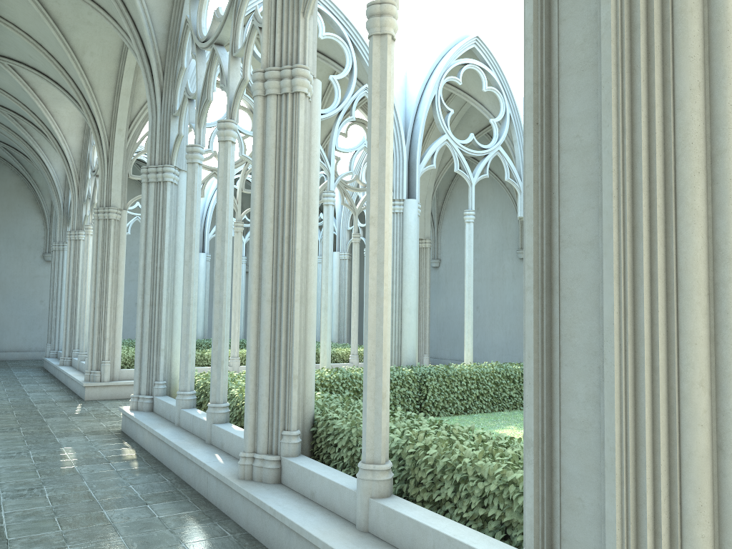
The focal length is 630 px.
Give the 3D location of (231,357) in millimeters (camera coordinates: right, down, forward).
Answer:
(-3200, 1971, 15134)

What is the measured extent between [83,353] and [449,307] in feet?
41.8

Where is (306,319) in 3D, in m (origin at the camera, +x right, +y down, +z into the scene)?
(-0.55, 0.41, 5.87)

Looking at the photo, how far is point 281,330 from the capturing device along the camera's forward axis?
5623 mm

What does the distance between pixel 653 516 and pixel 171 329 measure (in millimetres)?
8414

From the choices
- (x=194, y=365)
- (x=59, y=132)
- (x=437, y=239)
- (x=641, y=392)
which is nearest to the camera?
(x=641, y=392)

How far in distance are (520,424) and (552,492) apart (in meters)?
8.11

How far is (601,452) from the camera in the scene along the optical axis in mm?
2518

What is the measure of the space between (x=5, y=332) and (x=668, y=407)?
2584 cm

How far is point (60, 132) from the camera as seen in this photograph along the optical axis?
16.9 m

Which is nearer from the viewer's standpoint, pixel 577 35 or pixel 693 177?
pixel 693 177

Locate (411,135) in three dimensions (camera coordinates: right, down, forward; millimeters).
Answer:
(902, -2762, 12591)

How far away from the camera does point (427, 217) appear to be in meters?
18.1

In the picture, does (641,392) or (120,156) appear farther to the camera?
(120,156)

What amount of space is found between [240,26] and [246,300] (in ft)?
72.2

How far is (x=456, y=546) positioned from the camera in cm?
350

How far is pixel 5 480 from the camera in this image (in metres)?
6.79

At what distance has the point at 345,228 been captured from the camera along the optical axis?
22009 mm

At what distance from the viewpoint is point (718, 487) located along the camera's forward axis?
2336mm

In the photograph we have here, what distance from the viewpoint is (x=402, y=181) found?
12.1 metres

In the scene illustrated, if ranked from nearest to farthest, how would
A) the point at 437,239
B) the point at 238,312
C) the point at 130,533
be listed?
the point at 130,533 → the point at 238,312 → the point at 437,239

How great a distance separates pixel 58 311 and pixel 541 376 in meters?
20.5

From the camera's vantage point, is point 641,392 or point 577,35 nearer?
point 641,392
